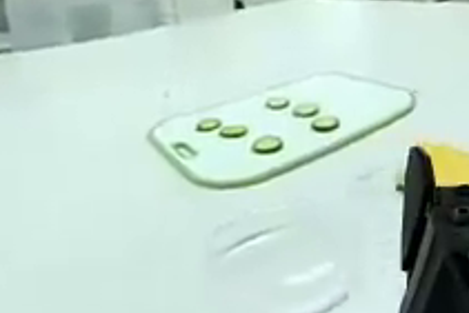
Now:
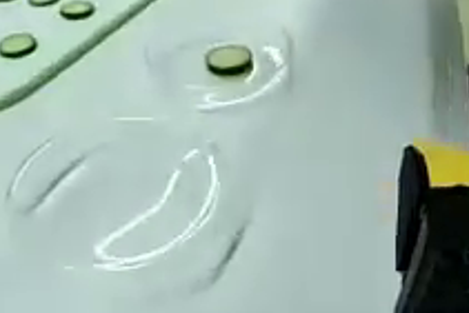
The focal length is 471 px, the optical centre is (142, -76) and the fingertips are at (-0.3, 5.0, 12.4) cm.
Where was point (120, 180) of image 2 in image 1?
[294, 248]
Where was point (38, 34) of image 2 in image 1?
[287, 138]
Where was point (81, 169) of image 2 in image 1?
[271, 236]
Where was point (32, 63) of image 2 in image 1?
[274, 159]
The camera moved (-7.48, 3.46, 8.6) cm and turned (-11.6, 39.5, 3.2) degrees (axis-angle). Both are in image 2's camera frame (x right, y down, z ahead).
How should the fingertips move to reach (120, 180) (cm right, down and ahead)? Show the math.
Same point in image 1: (294, 248)
Lens distortion: too large to triangulate
Depth by eye ≈ 21.2 cm
Right of the camera ≈ -1.1 cm
Down from the camera ≈ 12.9 cm
From the fingertips = (right, down, depth) - fingertips = (-1.1, 12.9, 21.2) - (-0.3, 5.0, 12.4) = (-0.8, 7.9, 8.8) cm
Would the fingertips close on that exact spot? no
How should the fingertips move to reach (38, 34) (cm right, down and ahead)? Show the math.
Same point in image 1: (287, 138)
Lens distortion: too large to triangulate
Depth by eye ≈ 37.5 cm
Right of the camera ≈ -8.6 cm
Down from the camera ≈ 9.1 cm
From the fingertips = (right, down, depth) - fingertips = (-8.6, 9.1, 37.5) - (-0.3, 5.0, 12.4) = (-8.3, 4.1, 25.1) cm
Would the fingertips close on that exact spot? no
